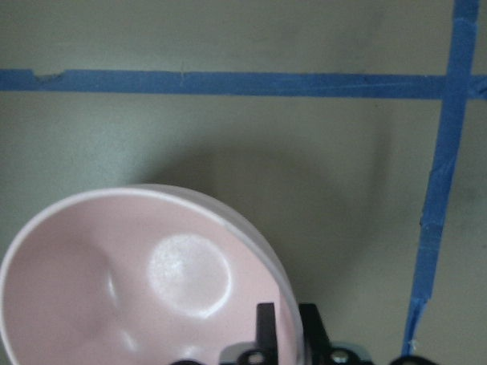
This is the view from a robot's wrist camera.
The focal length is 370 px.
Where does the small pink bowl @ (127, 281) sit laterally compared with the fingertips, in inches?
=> left: 3 inches
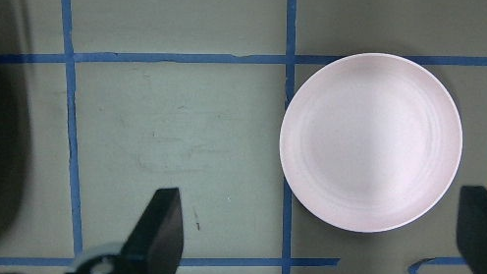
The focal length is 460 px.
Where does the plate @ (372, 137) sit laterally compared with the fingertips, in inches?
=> right: 3 inches
